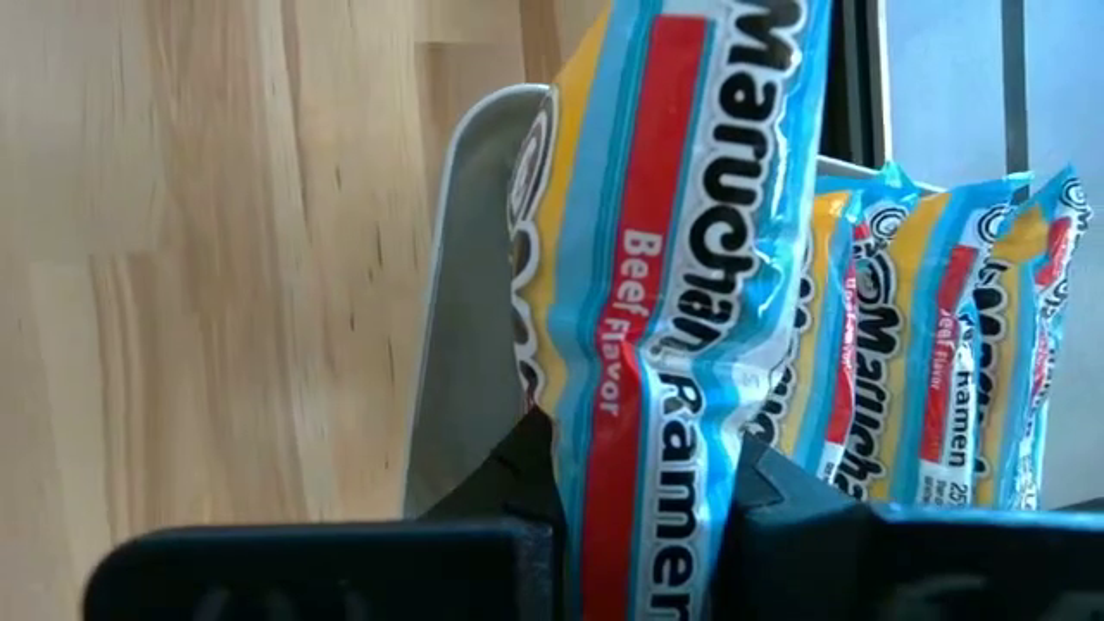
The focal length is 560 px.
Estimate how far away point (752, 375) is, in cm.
6.8
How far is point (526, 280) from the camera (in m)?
0.08
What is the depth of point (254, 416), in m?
0.21
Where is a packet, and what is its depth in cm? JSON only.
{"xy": [661, 187], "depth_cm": 6.6}
